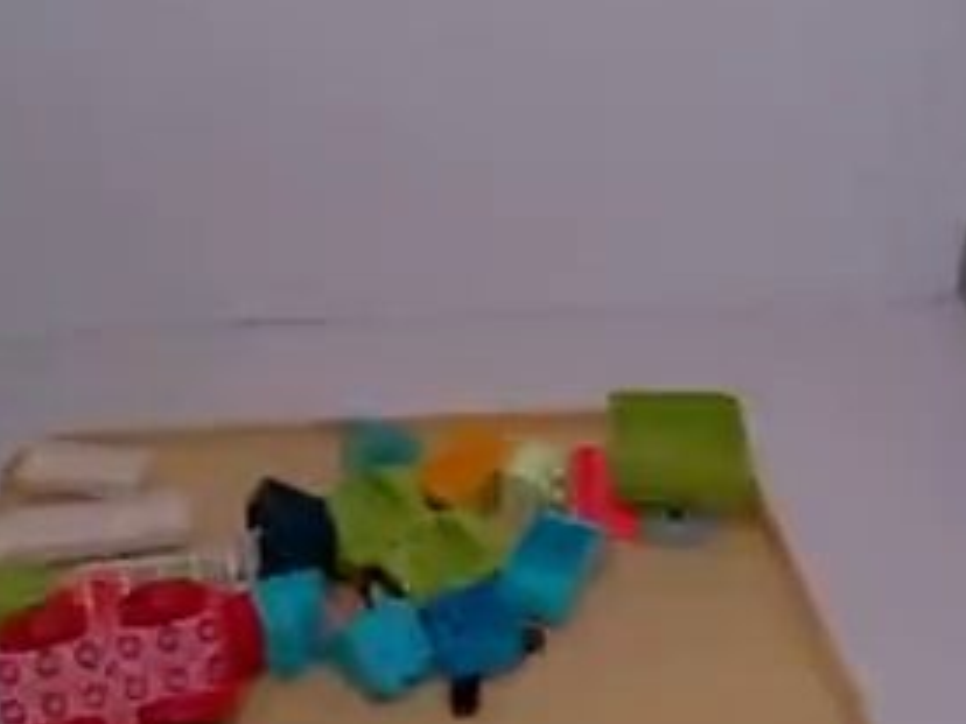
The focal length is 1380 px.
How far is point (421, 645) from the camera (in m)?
0.569
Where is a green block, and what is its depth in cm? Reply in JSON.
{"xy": [680, 452], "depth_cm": 64.6}
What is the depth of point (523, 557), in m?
0.612
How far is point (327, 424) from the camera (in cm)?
74.5
